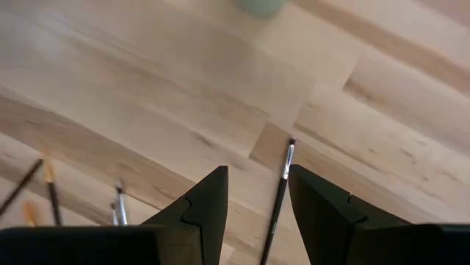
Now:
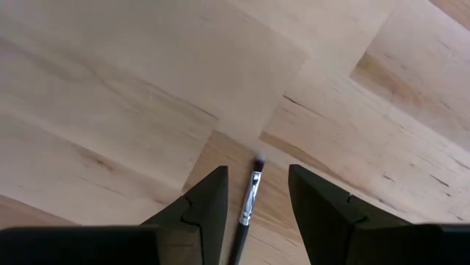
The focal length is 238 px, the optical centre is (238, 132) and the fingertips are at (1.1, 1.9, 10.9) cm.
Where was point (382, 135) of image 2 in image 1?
[366, 125]
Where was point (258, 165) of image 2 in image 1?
[292, 141]
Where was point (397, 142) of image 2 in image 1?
[375, 128]
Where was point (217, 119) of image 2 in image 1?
[269, 116]
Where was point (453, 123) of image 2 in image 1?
[409, 116]
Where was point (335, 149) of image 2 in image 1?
[337, 133]
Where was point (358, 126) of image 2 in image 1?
[349, 119]
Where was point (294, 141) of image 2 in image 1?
[312, 128]
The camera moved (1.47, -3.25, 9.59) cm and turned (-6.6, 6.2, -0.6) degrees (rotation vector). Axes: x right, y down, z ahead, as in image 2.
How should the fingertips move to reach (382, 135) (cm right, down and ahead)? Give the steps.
Match in image 1: (366, 125)
Lens distortion: small
With the camera's turn undone = (366, 125) rotated by (6.6, -6.2, 0.6) degrees = (336, 100)
Disparity in x = 336 - 382 = -46 px
Pixels from centre = 336 - 238 = 98 px
Depth = (focal length · move right - pixels from centre · move ahead) / disparity = (238 · 1.47 - 98 · 9.59) / (-46) = (349.86 - 939.82) / (-46) = -589.96 / (-46) = 12.8 cm
Right of the camera = (x - centre x) · depth / focal length = (382 - 238) · 12.8 / 238 = 7.7 cm
Down from the camera = (y - centre y) · depth / focal length = (135 - 132) · 12.8 / 238 = 0.2 cm
From the fingertips = (right, down, depth) - fingertips = (7.7, 0.2, 12.8) - (1.1, 1.9, 10.9) = (6.6, -1.7, 1.9) cm
Between the fingers? no
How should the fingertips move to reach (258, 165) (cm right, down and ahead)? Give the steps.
Match in image 1: (292, 141)
Lens distortion: small
With the camera's turn undone = (292, 141) rotated by (6.6, -6.2, 0.6) degrees = (266, 114)
Disparity in y = 114 - 165 = -51 px
Pixels from centre = 114 - 132 = -18 px
Depth = (focal length · move down - pixels from centre · move ahead) / disparity = (238 · (-3.25) - (-18) · 9.59) / (-51) = (-773.5 - (-172.62)) / (-51) = -600.88 / (-51) = 11.8 cm
Right of the camera = (x - centre x) · depth / focal length = (258 - 238) · 11.8 / 238 = 1.0 cm
Down from the camera = (y - centre y) · depth / focal length = (165 - 132) · 11.8 / 238 = 1.6 cm
From the fingertips = (right, down, depth) - fingertips = (1.0, 1.6, 11.8) - (1.1, 1.9, 10.9) = (-0.1, -0.3, 0.9) cm
Between the fingers? maybe
